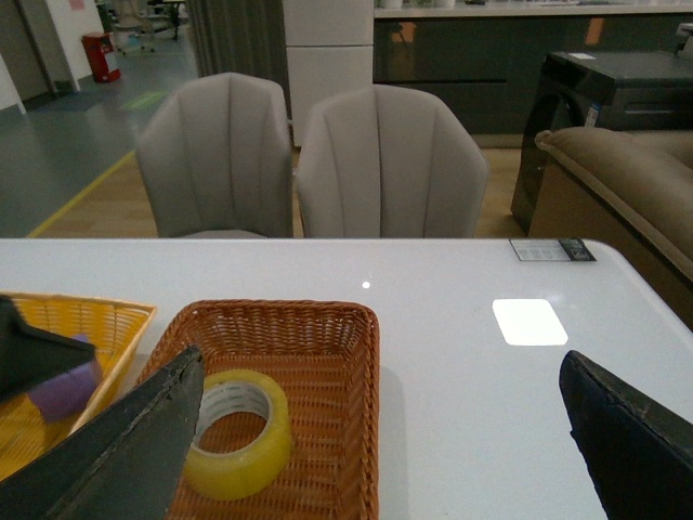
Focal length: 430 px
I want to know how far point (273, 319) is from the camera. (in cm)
52.8 cm
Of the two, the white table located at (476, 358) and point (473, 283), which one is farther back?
point (473, 283)
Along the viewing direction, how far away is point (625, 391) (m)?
0.082 m
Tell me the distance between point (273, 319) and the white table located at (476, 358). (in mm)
265 mm
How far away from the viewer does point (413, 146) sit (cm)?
103.0 cm
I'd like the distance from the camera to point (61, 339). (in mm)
292 mm
